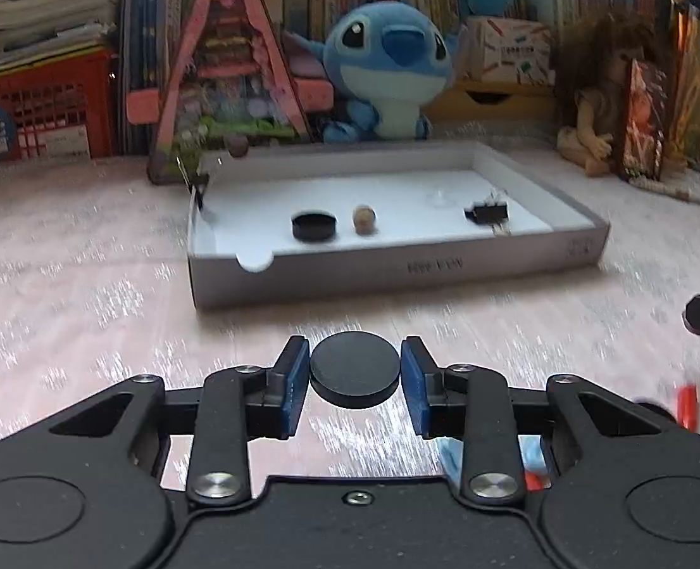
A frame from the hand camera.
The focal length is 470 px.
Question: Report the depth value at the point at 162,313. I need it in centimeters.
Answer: 26.4

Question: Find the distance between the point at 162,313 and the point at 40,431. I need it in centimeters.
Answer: 20.5

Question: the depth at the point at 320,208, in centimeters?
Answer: 40.1

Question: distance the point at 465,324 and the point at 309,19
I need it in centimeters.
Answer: 47.6

